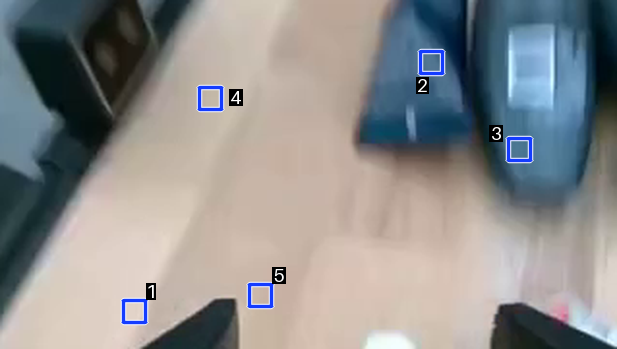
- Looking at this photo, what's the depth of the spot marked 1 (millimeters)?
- 205mm
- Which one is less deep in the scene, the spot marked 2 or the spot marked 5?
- the spot marked 5
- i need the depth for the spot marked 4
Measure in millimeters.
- 261mm
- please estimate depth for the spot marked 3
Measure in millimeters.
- 220mm
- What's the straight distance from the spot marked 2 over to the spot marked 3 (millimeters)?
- 48mm
